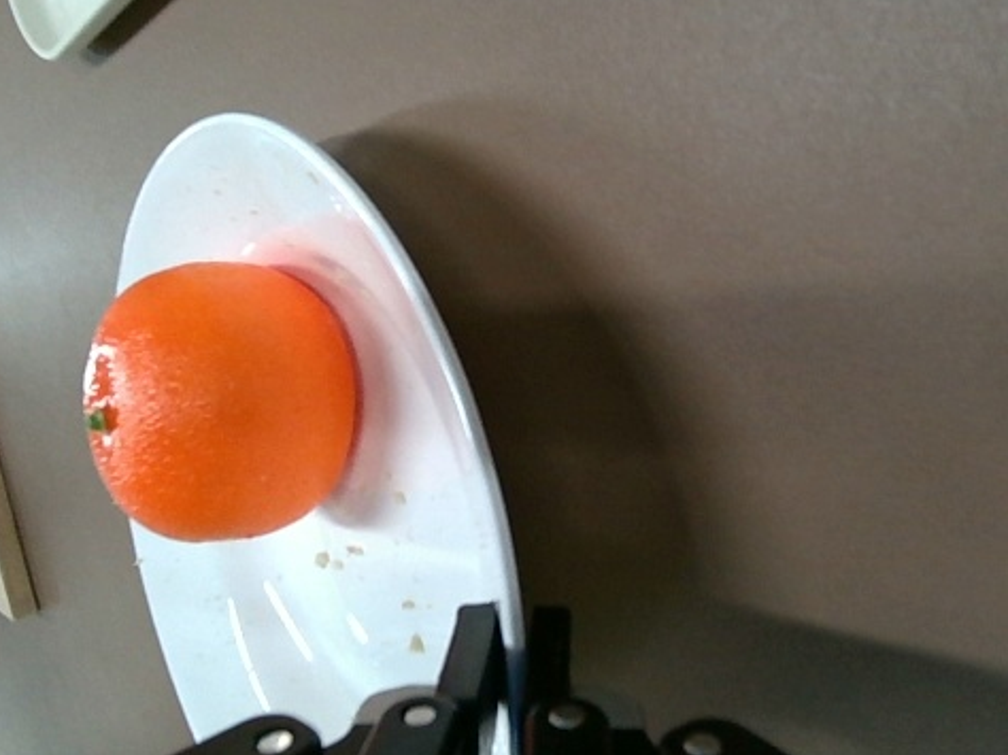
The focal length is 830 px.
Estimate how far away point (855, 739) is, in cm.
15.5
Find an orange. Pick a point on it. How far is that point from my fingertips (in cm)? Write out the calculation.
Where the fingertips would meet: at (519, 658), depth ~ 16.4 cm
Orange: at (220, 366), depth ~ 18.4 cm
Forward = object depth - fingertip depth = 18.4 - 16.4 = 2.0 cm
Right of the fingertips ~ -6.8 cm
Down from the fingertips ~ -5.8 cm
Distance = sqrt(forward**2 + right**2 + down**2) = sqrt(2.0**2 + (-6.8)**2 + (-5.8)**2) = 9.2 cm
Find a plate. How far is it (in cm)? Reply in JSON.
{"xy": [305, 619], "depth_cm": 25.5}
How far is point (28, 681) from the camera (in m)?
0.670
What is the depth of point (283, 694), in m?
0.260
